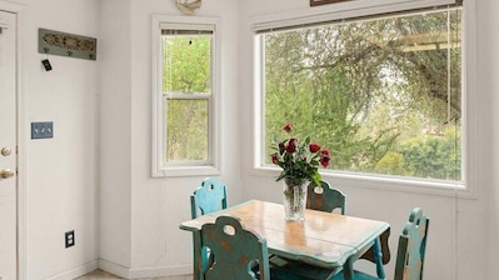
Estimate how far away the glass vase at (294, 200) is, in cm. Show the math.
Edge pixels: (296, 179), (294, 222)
True span: about 26.0 cm
Span in the image = sqrt((296 - 294)^2 + (222 - 179)^2) = 43 px
Focal length: about 380 px
Depth = focal length * true span / span in the image = 380 * 26.0 / 43 = 229.8 cm
